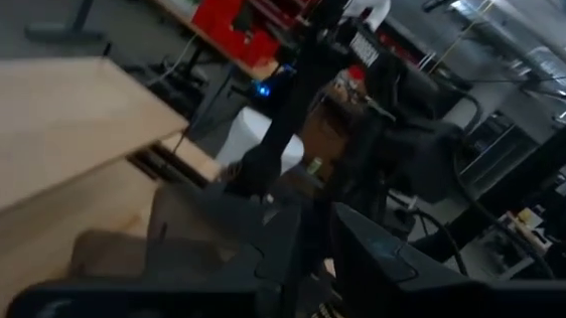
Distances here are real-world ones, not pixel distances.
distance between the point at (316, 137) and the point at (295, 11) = 2.01 m
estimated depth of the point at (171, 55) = 3.39 m
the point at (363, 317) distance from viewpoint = 0.08 m
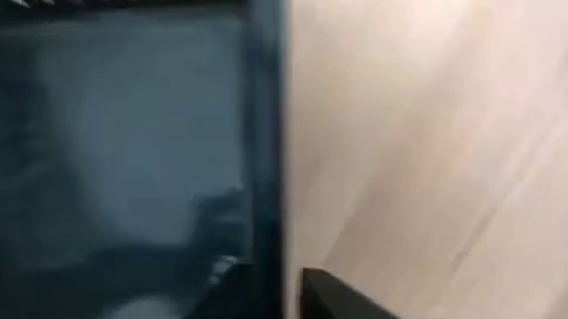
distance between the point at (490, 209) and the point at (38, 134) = 0.10 m
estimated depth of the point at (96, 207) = 0.13 m
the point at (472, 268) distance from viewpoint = 0.12 m
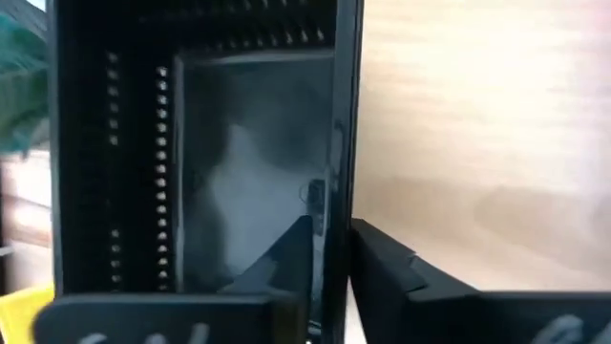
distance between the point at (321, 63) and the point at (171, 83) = 0.09 m
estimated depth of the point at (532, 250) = 0.26 m
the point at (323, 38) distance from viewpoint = 0.15 m
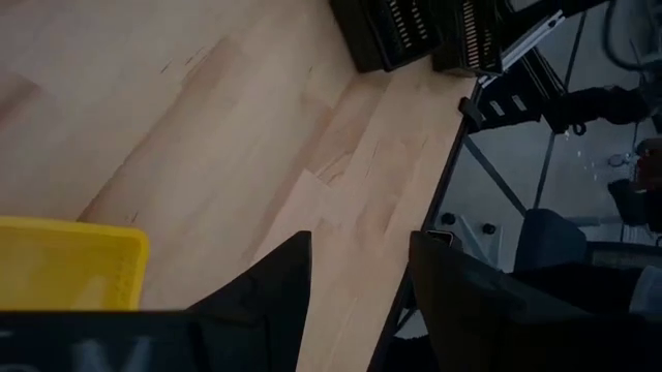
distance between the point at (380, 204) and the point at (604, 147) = 4.04 m
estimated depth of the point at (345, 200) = 0.39 m
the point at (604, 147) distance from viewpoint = 3.38 m
